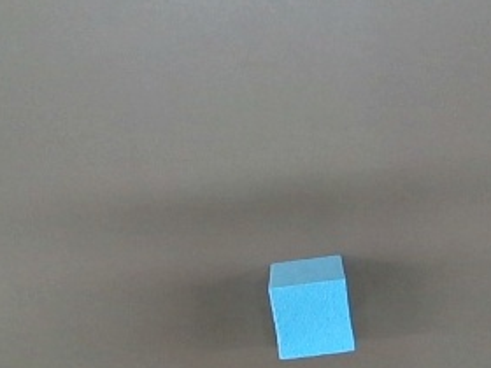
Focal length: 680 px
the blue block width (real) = 59 mm
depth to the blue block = 520 mm
